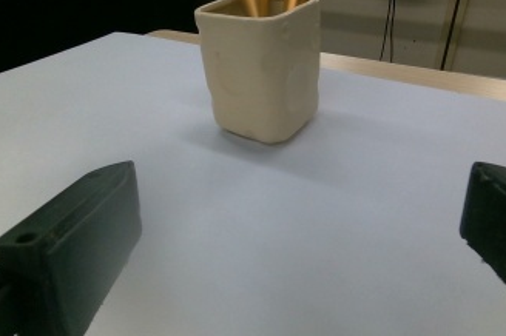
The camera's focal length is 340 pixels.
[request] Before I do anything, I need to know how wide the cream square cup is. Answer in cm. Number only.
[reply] 9.4
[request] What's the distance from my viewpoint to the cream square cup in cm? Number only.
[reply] 23.6
